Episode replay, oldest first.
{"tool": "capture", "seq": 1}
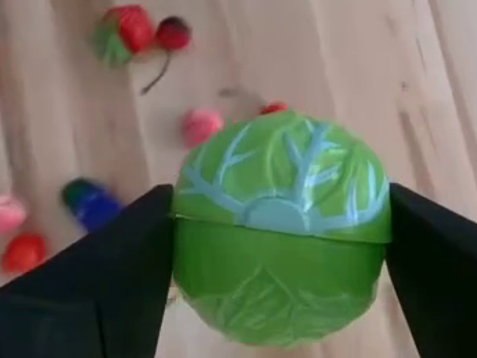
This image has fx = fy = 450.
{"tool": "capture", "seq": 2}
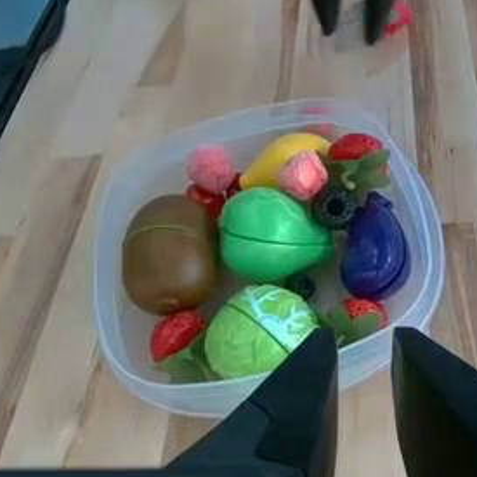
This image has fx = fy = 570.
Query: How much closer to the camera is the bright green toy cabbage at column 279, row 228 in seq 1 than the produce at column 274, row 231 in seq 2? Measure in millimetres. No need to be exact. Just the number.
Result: 197
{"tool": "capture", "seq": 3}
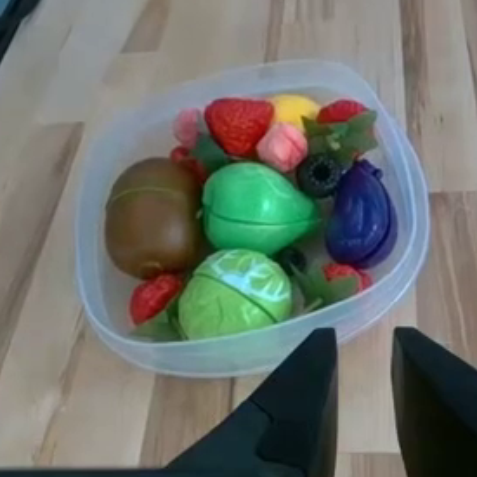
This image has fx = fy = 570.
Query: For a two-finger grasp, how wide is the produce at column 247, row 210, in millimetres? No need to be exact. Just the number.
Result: 58
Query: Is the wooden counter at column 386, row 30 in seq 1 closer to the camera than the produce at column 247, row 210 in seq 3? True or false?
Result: False
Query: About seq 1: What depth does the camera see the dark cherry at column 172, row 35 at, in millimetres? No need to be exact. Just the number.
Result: 294
